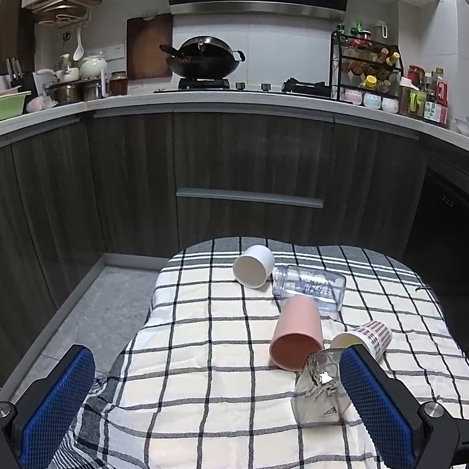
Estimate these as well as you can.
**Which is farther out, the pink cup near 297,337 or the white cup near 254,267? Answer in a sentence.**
From the camera's viewpoint, the farther of the pink cup near 297,337 and the white cup near 254,267 is the white cup.

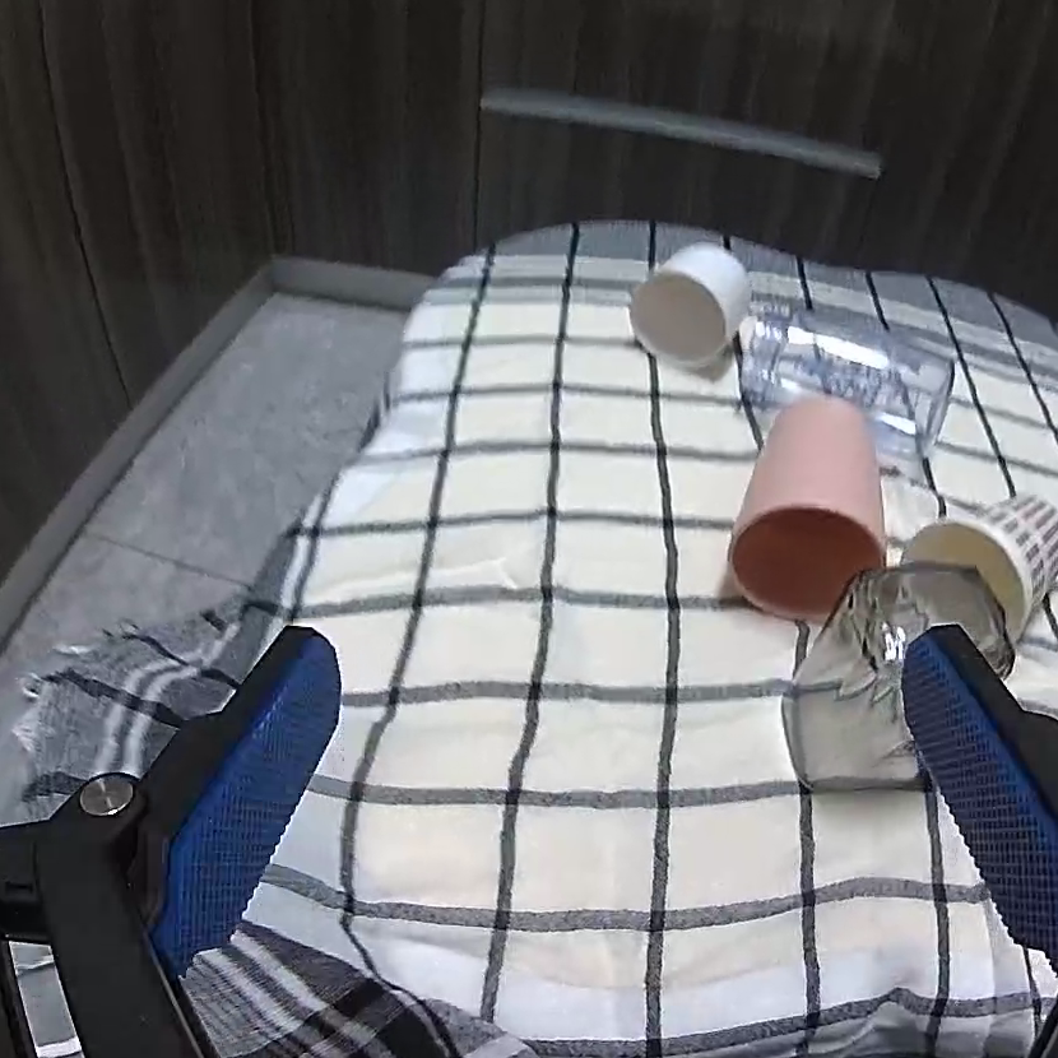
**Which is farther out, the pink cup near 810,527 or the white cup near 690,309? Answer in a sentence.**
From the camera's viewpoint, the farther of the pink cup near 810,527 and the white cup near 690,309 is the white cup.

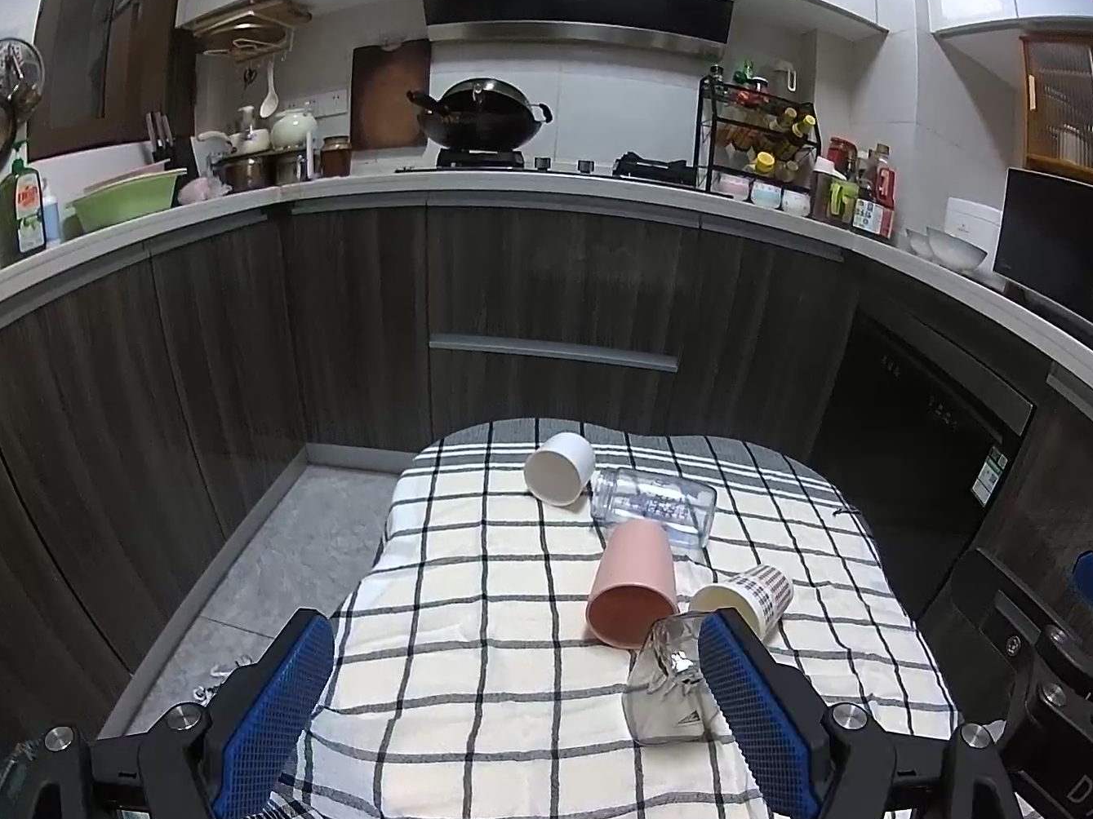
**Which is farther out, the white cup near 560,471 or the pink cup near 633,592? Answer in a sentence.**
From the camera's viewpoint, the farther of the white cup near 560,471 and the pink cup near 633,592 is the white cup.

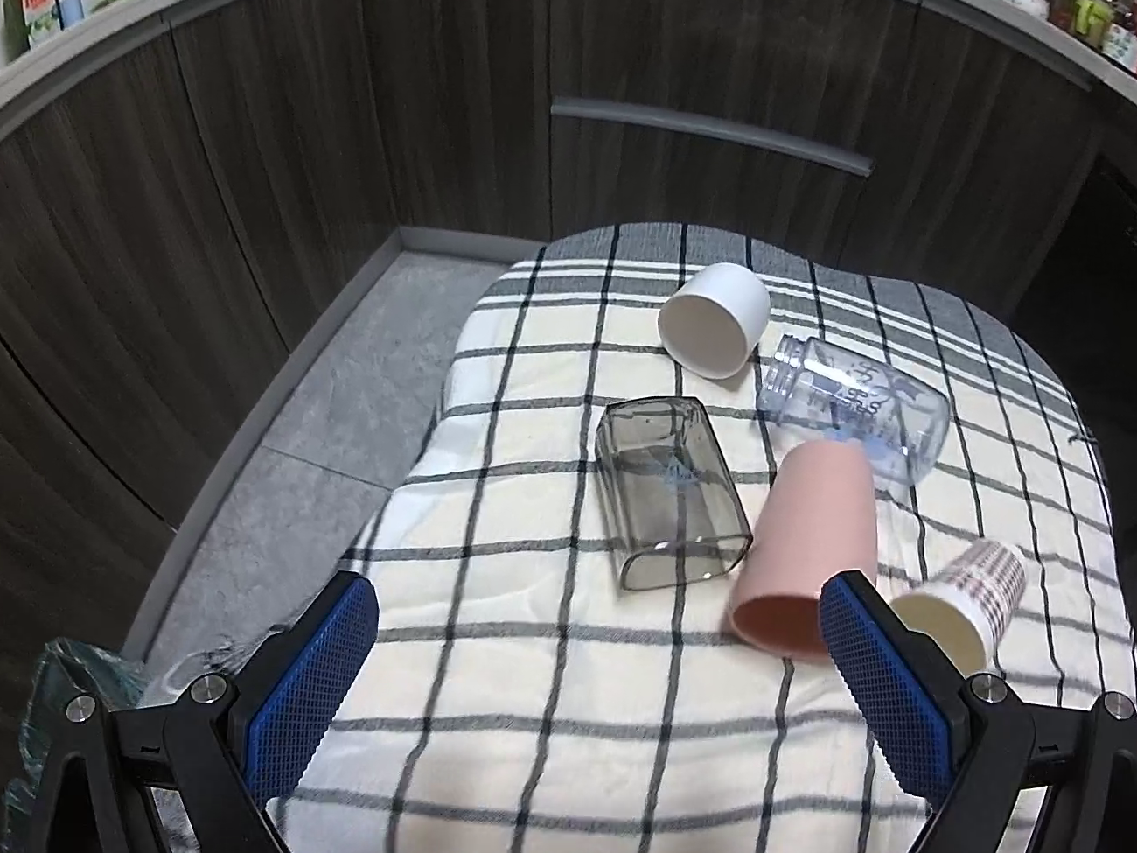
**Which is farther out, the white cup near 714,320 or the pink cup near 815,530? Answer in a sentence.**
From the camera's viewpoint, the farther of the white cup near 714,320 and the pink cup near 815,530 is the white cup.

